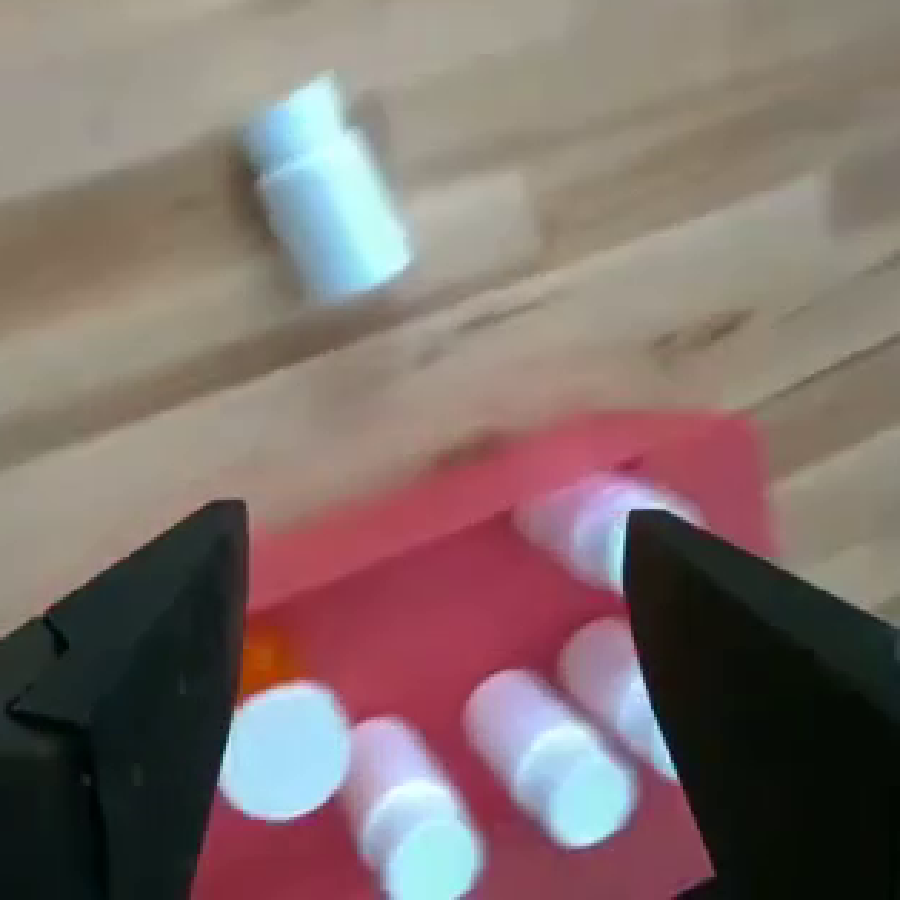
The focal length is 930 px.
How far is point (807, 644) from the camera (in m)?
0.072
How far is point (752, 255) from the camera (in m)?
0.411
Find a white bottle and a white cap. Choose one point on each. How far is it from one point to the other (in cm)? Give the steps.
White bottle: at (570, 784), depth ≈ 33.8 cm
White cap: at (284, 770), depth ≈ 30.8 cm
Gap in the image plane ≈ 10.4 cm
Depth gap = 33.8 - 30.8 = 3.0 cm
Straight-line distance = √(gap in the image plane² + depth gap²) = √(10.4² + 3.0²) = 10.8 cm
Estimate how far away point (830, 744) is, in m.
0.068
